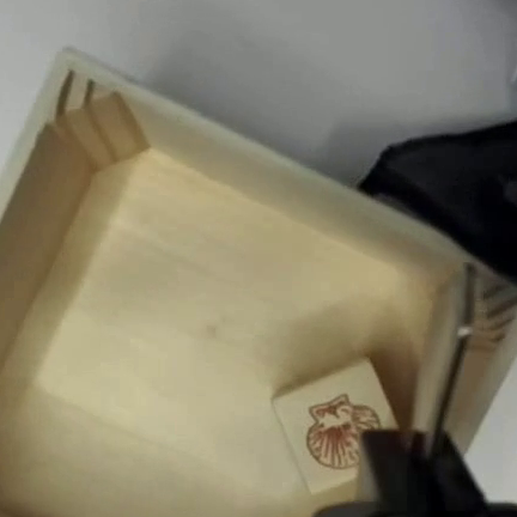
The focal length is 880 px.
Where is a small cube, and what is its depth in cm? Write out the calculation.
Location: (334, 424)
Opposite edges: (291, 449), (391, 405)
Apparent span = √((391 − 291)² + (449 − 405)²) = 109 px
True span ≈ 3.0 cm
Depth = focal length × true span / apparent span = 880 × 3.0 / 109 = 24.2 cm
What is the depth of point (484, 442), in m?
0.270
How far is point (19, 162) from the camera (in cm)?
21.3
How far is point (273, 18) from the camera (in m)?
0.266
